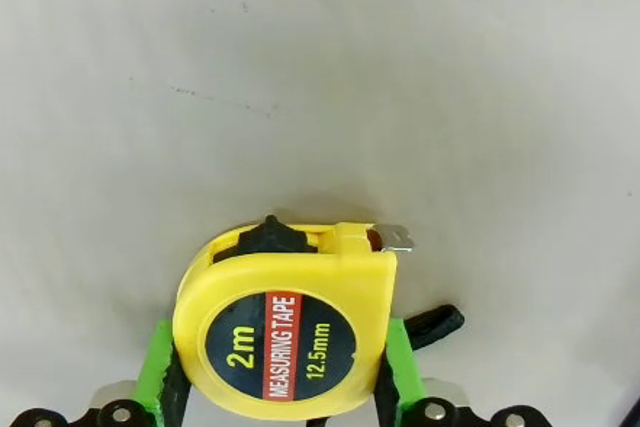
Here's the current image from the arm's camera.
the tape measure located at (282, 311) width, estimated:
5.0 cm
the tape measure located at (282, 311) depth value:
11.6 cm
